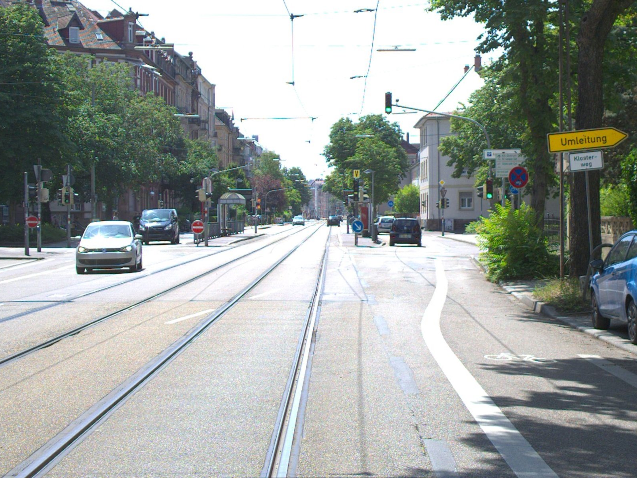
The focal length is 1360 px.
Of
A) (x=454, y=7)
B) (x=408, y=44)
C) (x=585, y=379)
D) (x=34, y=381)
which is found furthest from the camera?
(x=408, y=44)

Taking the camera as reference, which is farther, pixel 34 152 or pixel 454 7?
pixel 34 152

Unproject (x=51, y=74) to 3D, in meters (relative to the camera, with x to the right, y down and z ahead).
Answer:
(-15.29, -9.36, 78.25)

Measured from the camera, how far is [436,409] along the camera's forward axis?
10.6 metres

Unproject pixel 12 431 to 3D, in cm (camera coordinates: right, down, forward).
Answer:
(-212, 132, 948)

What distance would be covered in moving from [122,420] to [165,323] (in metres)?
8.86

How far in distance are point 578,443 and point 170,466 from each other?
290 cm

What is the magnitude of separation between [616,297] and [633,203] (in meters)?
23.8

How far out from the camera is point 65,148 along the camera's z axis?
78.1m

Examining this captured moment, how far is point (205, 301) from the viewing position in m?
23.6

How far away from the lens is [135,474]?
785cm

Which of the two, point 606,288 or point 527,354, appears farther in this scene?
point 606,288

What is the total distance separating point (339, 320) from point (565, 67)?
1429 cm

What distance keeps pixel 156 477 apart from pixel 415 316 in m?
12.6

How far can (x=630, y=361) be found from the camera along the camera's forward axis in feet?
49.5

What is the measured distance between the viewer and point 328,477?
7.89 meters

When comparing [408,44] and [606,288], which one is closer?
[606,288]

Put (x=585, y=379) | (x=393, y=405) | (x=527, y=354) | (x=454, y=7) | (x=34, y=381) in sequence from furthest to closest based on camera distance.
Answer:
(x=454, y=7)
(x=527, y=354)
(x=585, y=379)
(x=34, y=381)
(x=393, y=405)

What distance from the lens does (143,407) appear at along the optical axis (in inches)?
422

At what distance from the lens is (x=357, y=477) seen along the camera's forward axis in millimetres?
7923

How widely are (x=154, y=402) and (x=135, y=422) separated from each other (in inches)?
41.5

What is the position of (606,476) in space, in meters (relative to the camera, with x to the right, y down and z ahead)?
(1.70, 1.39, 8.06)

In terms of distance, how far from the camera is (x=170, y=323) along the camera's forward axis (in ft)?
61.7
